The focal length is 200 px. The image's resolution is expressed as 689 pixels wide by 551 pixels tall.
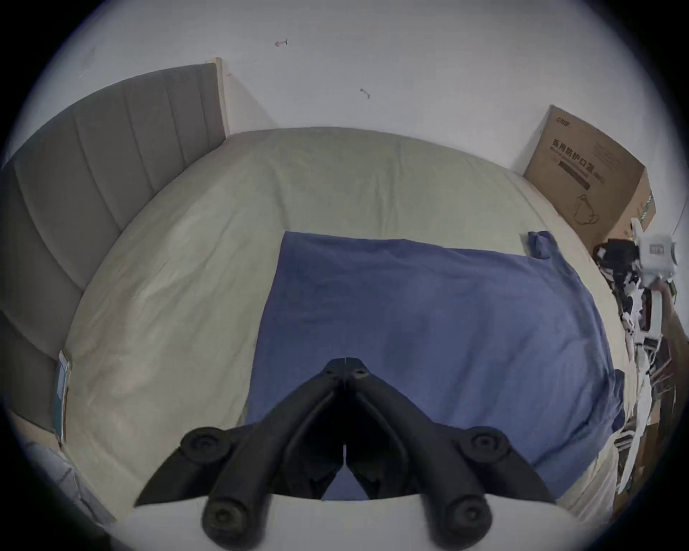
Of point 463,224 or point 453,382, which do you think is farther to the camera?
point 463,224

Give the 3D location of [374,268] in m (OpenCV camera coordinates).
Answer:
(0.034, -0.009, 0.231)

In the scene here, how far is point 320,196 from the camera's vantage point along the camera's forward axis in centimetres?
32.7

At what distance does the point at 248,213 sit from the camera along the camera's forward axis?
0.289m

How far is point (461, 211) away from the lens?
348 millimetres

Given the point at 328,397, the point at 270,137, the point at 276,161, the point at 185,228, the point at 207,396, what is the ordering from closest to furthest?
1. the point at 328,397
2. the point at 207,396
3. the point at 185,228
4. the point at 276,161
5. the point at 270,137

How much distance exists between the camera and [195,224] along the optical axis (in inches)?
10.67

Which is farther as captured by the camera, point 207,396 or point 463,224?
point 463,224

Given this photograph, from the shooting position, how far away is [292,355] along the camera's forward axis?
0.168m

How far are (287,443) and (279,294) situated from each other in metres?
0.169

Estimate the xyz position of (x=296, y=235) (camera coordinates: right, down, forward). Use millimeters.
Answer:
(-64, -55, 262)

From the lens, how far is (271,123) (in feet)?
2.177

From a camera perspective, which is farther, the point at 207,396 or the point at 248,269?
the point at 248,269

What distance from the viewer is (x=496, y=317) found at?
0.203 m

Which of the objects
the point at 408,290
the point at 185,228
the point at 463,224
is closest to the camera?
the point at 408,290

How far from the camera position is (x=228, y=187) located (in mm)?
342

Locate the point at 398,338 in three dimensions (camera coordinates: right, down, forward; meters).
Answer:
(0.050, 0.058, 0.183)

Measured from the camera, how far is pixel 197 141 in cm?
46.9

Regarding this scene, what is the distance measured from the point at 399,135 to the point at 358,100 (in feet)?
0.727

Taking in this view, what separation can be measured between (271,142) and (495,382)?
75.9 centimetres

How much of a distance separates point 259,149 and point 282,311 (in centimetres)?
54.3

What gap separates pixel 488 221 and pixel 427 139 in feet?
1.995

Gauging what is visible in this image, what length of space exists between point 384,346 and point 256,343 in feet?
0.391
